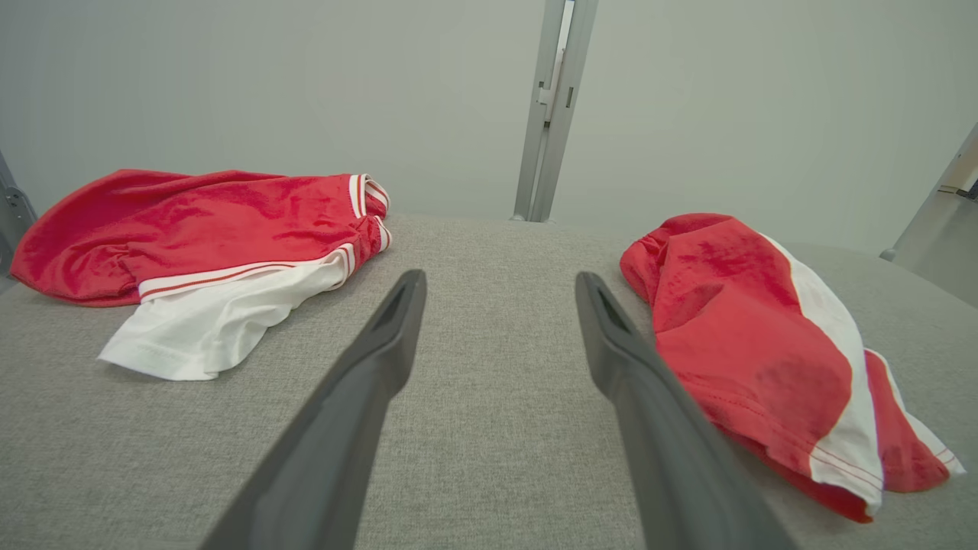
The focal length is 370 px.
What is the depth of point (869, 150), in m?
0.77
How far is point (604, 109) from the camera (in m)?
0.69
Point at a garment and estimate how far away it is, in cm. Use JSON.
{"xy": [759, 341], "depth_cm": 18.5}
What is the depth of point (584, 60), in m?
0.64
